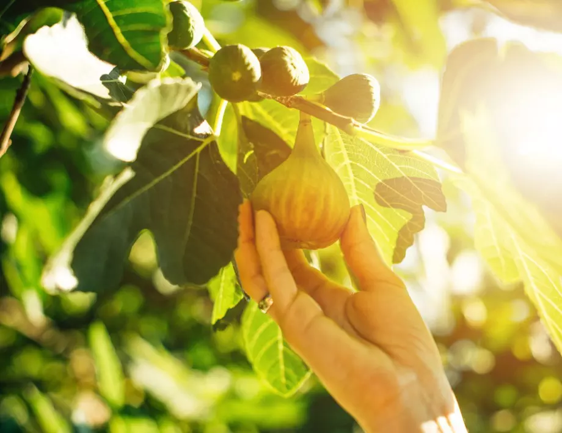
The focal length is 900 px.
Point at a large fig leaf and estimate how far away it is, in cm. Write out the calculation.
Position in the image: (160, 207)
Edges: (48, 288), (220, 159)
Size in pixels = √((220 - 48)² + (288 - 159)²) = 215 px
Actual size ≈ 12.2 cm
Depth = focal length × actual size / size in pixels = 900 × 12.2 / 215 = 51.1 cm
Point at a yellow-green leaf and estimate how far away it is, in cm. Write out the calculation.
Position in the image: (271, 353)
Edges: (245, 309), (294, 392)
Size in pixels = √((294 - 245)² + (392 - 309)²) = 96 px
Actual size ≈ 7.7 cm
Depth = focal length × actual size / size in pixels = 900 × 7.7 / 96 = 72.2 cm
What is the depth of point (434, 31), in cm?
73.7
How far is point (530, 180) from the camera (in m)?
0.487
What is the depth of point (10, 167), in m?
0.969
